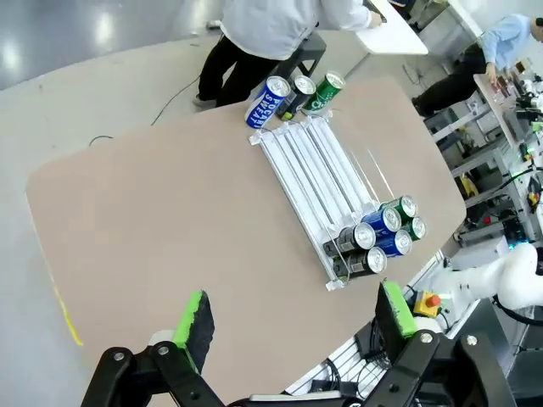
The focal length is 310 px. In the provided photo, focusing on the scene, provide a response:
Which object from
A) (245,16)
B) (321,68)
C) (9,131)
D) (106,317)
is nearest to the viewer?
(106,317)

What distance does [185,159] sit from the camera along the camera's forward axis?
23.40 inches

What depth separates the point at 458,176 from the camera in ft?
7.673

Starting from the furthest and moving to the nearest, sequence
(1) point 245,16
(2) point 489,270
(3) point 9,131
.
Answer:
(3) point 9,131, (1) point 245,16, (2) point 489,270

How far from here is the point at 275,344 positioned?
0.561 meters

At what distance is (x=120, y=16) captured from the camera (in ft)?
5.304

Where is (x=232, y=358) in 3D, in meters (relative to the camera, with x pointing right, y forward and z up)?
(-0.070, 0.520, -0.280)

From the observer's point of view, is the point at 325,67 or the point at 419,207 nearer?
the point at 419,207

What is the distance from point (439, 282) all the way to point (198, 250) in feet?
2.798

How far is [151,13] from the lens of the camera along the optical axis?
1.726 meters

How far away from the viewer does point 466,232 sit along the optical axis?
227.3cm

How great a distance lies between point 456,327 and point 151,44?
7.134 feet

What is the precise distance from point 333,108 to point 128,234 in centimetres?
62.4

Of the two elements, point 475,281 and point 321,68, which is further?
point 321,68

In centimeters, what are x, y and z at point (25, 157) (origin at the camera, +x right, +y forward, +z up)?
(-121.9, 116.5, 24.7)

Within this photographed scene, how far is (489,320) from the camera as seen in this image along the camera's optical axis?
3.252 ft

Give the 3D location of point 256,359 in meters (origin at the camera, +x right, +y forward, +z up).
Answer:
(-0.027, 0.537, -0.291)

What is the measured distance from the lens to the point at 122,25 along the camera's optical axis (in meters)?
1.605

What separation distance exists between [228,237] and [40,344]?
1.133 m

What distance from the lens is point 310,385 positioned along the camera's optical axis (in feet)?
2.332

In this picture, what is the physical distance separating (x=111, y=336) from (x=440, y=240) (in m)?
0.917

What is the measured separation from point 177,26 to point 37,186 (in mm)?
1792
